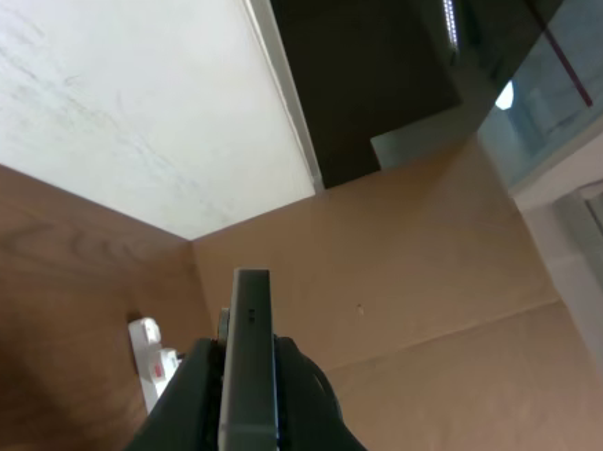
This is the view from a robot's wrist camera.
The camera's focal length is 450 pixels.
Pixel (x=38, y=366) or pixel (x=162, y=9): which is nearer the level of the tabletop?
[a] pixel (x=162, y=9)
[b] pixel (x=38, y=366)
[b] pixel (x=38, y=366)
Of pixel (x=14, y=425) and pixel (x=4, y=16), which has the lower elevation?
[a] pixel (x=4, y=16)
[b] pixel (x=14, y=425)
[b] pixel (x=14, y=425)
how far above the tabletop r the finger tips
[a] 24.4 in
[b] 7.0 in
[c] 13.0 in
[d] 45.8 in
[c] 13.0 in
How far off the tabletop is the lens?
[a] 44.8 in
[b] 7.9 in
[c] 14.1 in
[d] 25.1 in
[c] 14.1 in
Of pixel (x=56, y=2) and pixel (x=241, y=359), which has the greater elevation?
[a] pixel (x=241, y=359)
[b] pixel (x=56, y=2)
[a] pixel (x=241, y=359)
